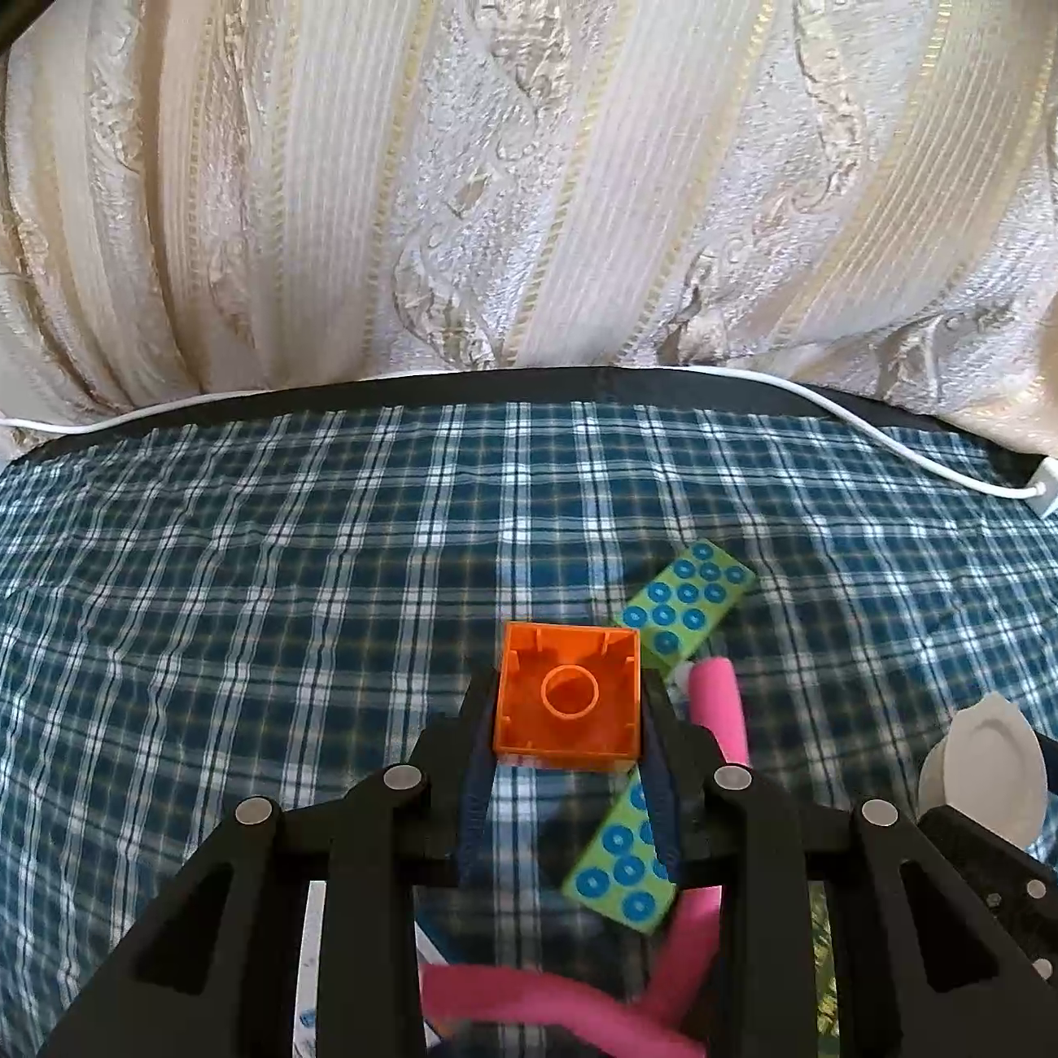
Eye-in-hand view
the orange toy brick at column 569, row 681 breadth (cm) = 3.0
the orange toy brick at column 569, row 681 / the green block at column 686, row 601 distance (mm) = 93
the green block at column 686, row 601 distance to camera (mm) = 188
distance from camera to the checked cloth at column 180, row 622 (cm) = 17.9
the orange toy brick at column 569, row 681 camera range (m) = 0.108
